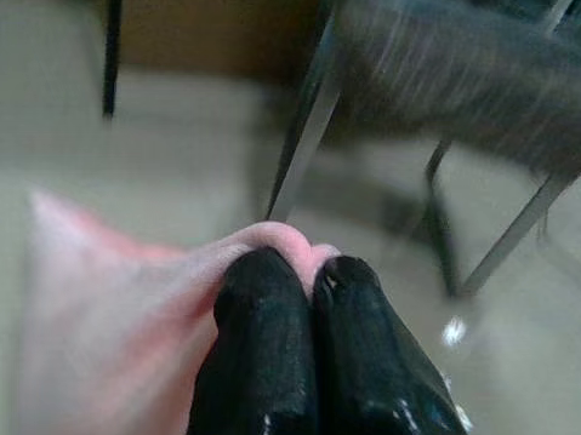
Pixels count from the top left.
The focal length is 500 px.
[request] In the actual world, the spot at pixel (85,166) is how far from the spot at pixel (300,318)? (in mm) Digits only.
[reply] 854
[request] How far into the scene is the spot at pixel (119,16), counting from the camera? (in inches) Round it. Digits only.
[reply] 33
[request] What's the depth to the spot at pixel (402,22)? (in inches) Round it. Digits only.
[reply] 23
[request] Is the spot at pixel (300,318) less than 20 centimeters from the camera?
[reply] yes
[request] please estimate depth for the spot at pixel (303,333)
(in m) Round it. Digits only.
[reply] 0.07
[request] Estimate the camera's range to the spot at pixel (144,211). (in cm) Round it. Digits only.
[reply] 81
